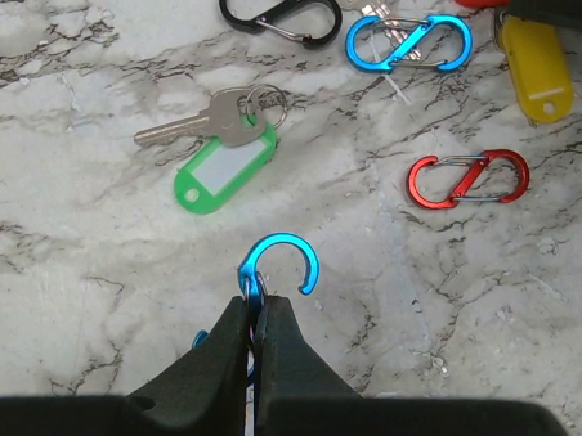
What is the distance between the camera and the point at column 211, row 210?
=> 20.3 centimeters
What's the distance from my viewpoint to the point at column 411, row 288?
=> 20.7 centimeters
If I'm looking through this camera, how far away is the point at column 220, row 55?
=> 21.2 centimeters
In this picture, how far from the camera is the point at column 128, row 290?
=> 20.1 centimeters
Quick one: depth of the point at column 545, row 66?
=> 21.2 centimeters
